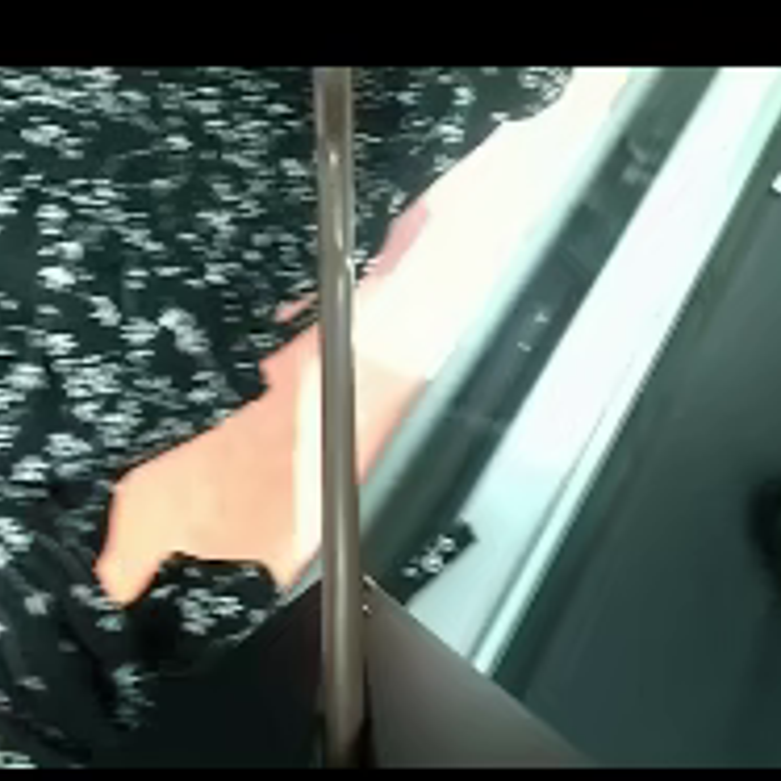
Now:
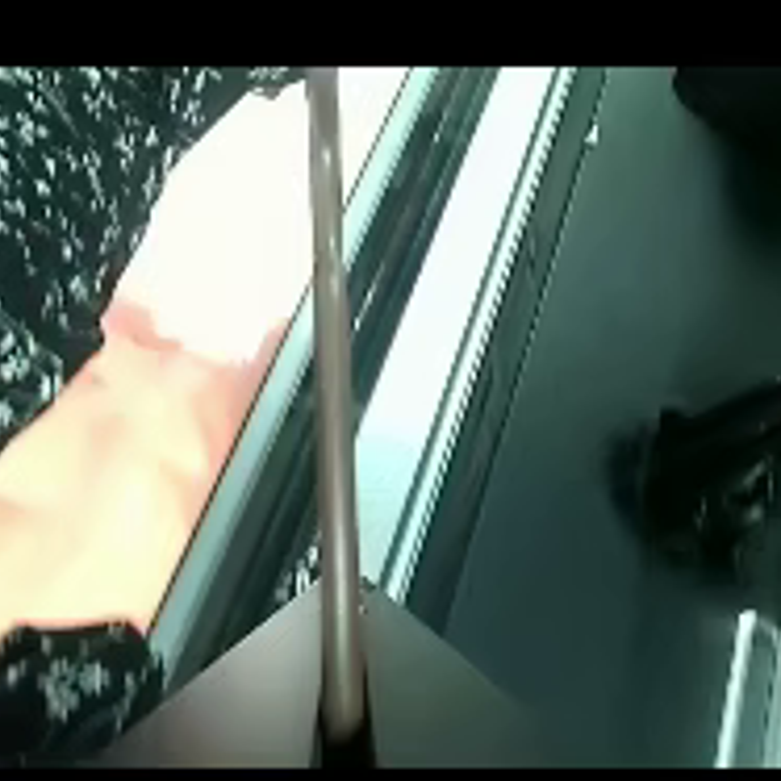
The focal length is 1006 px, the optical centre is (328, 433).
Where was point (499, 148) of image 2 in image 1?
[688, 192]
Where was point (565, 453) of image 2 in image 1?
[707, 486]
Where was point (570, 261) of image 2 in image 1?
[742, 305]
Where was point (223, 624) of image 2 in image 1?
hidden
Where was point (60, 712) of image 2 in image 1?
[197, 629]
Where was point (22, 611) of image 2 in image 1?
[181, 547]
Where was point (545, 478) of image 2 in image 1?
[681, 507]
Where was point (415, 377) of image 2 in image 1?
[568, 398]
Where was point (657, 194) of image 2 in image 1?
out of view
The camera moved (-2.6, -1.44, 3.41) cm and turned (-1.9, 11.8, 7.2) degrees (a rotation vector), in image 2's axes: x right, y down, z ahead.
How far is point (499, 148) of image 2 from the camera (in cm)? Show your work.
Match in image 1: (688, 192)
Lens distortion: small
Without the rotation = (688, 192) rotated by (1.9, -11.8, -7.2) degrees = (437, 140)
Shift in x = 437 − 499 = -62 px
Pixels from centre = 437 − 328 = 109 px
Depth = (focal length × move right − pixels from centre × move ahead) ÷ shift = (1006 × (-2.6) − 109 × 3.41) ÷ (-62) = (-2615.6 − 371.69) ÷ (-62) = -2987.29 ÷ (-62) = 48.2 cm
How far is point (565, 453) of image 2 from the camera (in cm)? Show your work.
Match in image 1: (707, 486)
Lens distortion: small
Without the rotation = (707, 486) rotated by (1.9, -11.8, -7.2) degrees = (486, 418)
Shift in x = 486 − 565 = -79 px
Pixels from centre = 486 − 328 = 158 px
Depth = (focal length × move right − pixels from centre × move ahead) ÷ shift = (1006 × (-2.6) − 158 × 3.41) ÷ (-79) = (-2615.6 − 538.78) ÷ (-79) = -3154.38 ÷ (-79) = 39.9 cm
